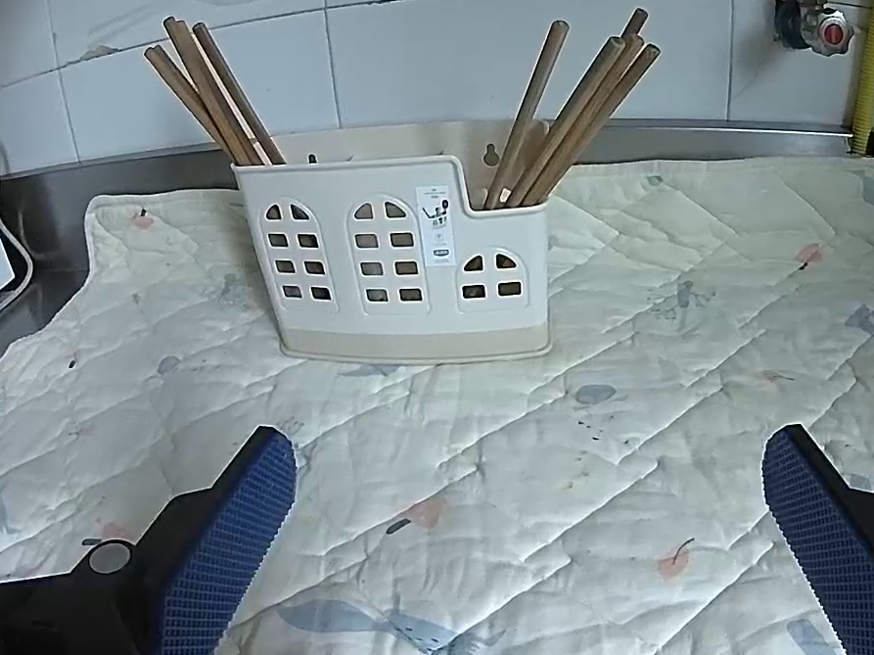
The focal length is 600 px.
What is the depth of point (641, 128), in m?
0.463
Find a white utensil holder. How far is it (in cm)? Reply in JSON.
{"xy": [382, 259], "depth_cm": 35.9}
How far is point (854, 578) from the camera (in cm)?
7.0
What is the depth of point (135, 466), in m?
0.299
